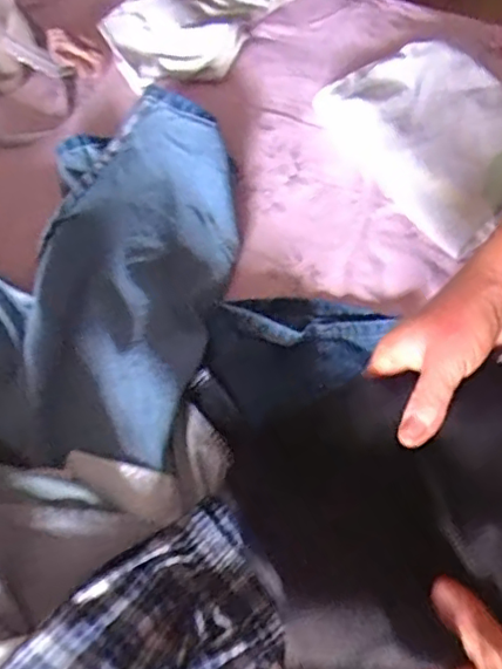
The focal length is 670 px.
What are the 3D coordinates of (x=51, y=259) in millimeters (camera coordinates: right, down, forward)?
(-196, -73, 674)

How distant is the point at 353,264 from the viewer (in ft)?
2.306

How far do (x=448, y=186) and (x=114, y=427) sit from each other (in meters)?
0.427

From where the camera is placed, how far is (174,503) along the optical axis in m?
0.556

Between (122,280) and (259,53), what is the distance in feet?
1.185

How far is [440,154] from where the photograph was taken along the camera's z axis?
0.727 m

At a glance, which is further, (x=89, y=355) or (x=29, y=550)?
(x=89, y=355)

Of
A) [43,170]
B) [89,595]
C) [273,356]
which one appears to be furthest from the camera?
[43,170]

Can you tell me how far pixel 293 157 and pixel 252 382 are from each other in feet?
0.930

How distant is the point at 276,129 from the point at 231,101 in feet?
0.247

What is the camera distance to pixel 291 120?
0.801 meters

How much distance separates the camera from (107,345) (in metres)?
0.620

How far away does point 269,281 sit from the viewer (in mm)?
700

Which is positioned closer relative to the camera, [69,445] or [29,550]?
[29,550]

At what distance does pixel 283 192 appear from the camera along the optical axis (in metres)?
0.753

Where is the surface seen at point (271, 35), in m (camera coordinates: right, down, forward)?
(0.027, -0.381, 0.870)

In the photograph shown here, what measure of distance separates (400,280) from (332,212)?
4.18 inches

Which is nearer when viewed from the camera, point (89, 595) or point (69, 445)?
point (89, 595)

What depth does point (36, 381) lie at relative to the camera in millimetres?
615

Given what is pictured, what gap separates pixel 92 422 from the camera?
59.2 centimetres

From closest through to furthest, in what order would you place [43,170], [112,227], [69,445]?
1. [69,445]
2. [112,227]
3. [43,170]

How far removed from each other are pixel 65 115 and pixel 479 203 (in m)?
0.486

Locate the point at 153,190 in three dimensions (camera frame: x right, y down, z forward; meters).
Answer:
(-0.106, -0.158, 0.748)
